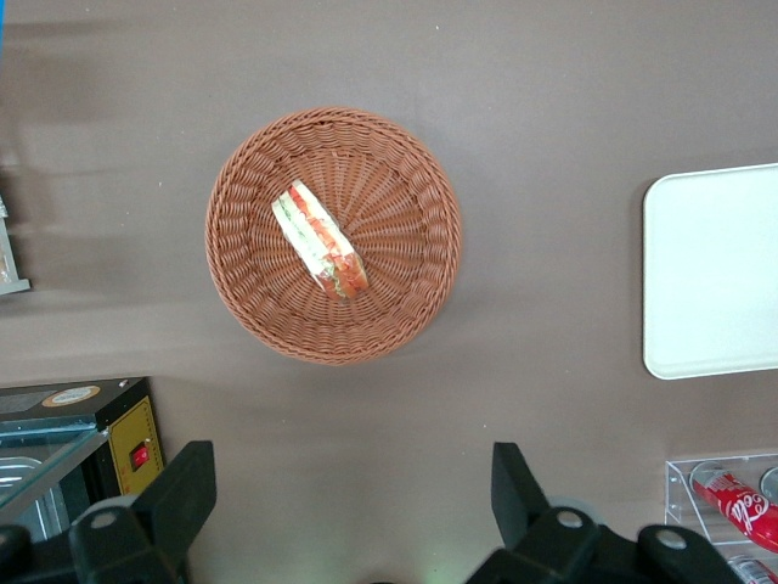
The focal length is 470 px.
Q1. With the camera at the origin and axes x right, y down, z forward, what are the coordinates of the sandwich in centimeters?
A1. -7.5, -6.0, 48.1

